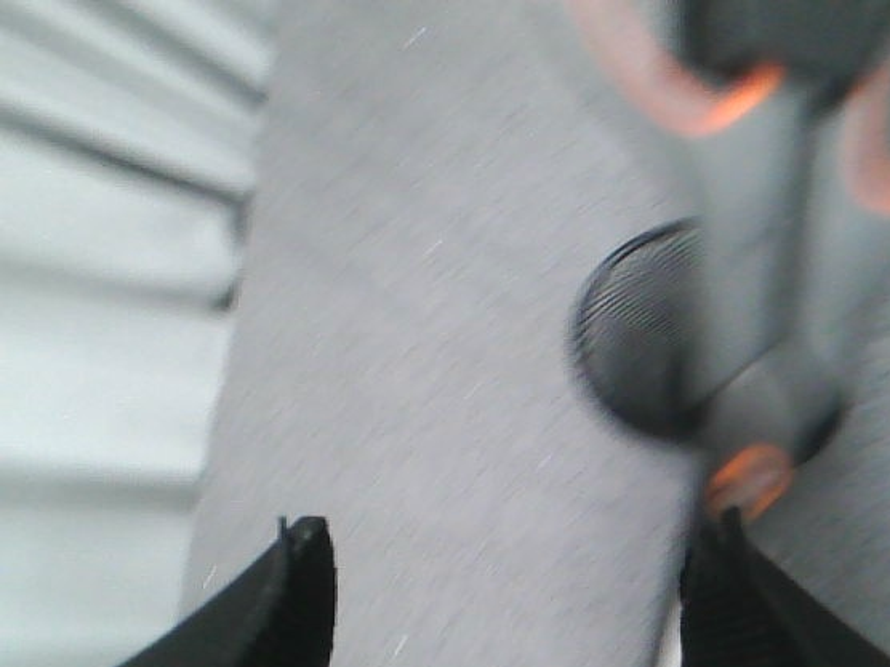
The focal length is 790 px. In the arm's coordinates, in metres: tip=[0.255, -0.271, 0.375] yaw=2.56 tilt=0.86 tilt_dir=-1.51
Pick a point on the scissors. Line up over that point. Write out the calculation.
Scissors: at (812, 208)
Where the gripper would land: (856, 597)
Gap right in the picture: about 0.028 m (as if seen from straight overhead; perspective puts the point's pixel left of the landing spot)
Gap up in the picture: about 0.095 m
Picture right, in the arm's axes = (cos(yaw), sin(yaw)) = (cos(2.56), sin(2.56)) = (-0.836, 0.549)
Picture up, in the arm's axes = (-sin(yaw), cos(yaw)) = (-0.549, -0.836)
Move = gap right * picture right + gap up * picture up = 0.028 * (-0.836, 0.549) + 0.095 * (-0.549, -0.836) = (-0.076, -0.064) m
Goal = tip + move = (0.255, -0.271) + (-0.076, -0.064) = (0.179, -0.335) m
Length of the move = sqrt((-0.076)^2 + (-0.064)^2) = 0.099 m
Lined up before moving (within 0.02 m)? 0.099 >= 0.02, so no
